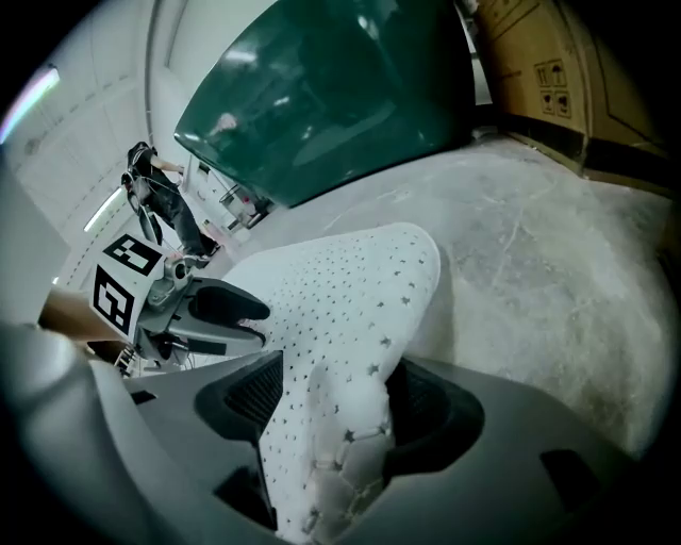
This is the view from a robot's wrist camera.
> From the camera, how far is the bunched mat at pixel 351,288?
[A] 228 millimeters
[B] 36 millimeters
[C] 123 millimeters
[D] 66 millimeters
[C]
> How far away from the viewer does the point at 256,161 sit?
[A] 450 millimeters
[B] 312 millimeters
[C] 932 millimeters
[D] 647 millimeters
[A]
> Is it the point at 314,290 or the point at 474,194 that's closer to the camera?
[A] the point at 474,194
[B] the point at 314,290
[B]
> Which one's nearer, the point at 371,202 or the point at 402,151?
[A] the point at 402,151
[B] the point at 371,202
[B]
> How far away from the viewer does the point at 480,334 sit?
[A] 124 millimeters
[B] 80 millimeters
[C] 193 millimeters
[B]
